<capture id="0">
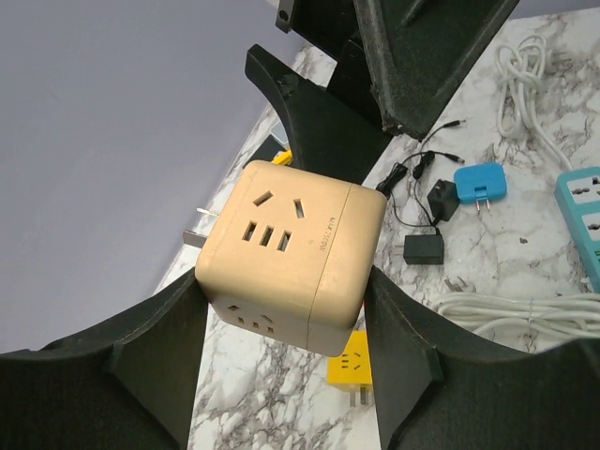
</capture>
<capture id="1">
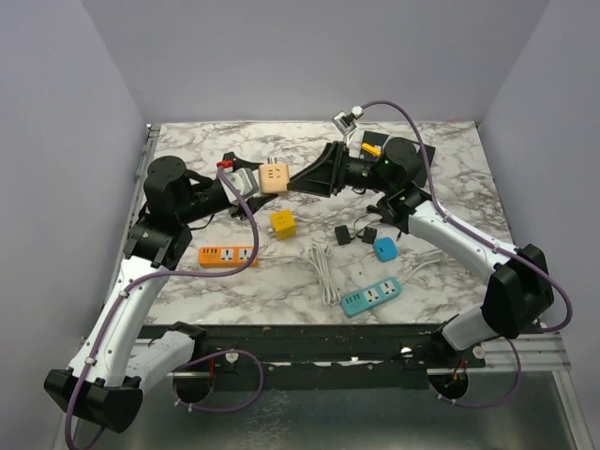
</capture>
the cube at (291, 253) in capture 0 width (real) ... 5.5 centimeters
